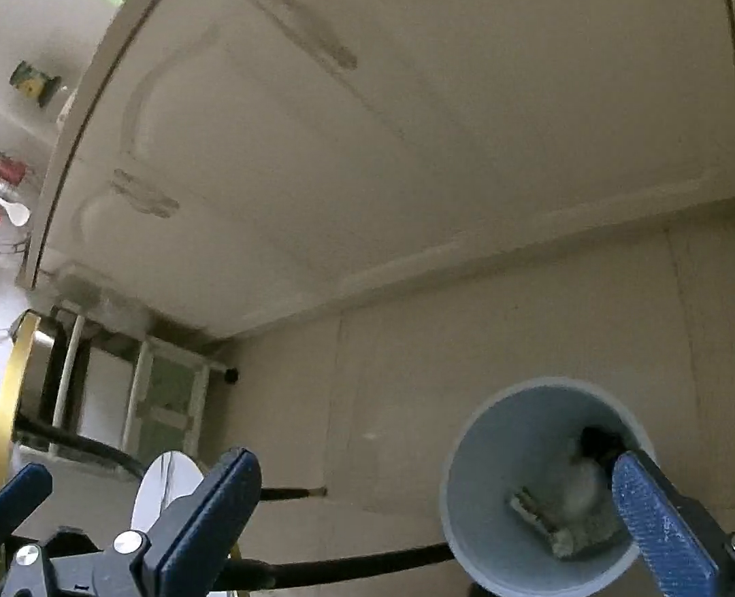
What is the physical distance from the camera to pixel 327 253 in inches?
31.77

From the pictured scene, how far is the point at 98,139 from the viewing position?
0.526m

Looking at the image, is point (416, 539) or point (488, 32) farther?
point (416, 539)

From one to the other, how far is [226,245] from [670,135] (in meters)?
0.780

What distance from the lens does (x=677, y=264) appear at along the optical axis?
0.597m

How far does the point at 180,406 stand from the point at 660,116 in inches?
54.67

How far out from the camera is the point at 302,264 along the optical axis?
0.852m

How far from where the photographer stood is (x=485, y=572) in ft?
1.212

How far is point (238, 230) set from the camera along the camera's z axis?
0.752 meters

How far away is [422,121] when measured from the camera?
0.488 meters

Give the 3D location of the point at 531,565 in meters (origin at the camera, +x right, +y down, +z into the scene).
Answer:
(0.194, 0.332, 0.415)

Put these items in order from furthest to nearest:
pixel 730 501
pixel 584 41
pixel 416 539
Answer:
pixel 416 539 → pixel 730 501 → pixel 584 41

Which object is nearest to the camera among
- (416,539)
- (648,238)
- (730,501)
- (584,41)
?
(584,41)

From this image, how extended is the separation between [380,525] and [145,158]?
837mm

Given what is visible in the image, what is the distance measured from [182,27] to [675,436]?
88.9 cm

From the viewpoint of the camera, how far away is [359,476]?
899 millimetres

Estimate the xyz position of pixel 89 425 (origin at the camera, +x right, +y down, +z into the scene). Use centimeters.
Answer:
(-81.9, 33.5, 97.9)

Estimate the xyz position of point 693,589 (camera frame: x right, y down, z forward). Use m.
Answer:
(0.062, 0.057, 0.048)

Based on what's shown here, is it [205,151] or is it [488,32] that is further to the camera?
[205,151]

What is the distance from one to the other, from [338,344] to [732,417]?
2.966 feet

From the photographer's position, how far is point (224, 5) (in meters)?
0.348

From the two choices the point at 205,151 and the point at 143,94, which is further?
the point at 205,151

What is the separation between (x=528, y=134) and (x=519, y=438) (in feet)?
1.351
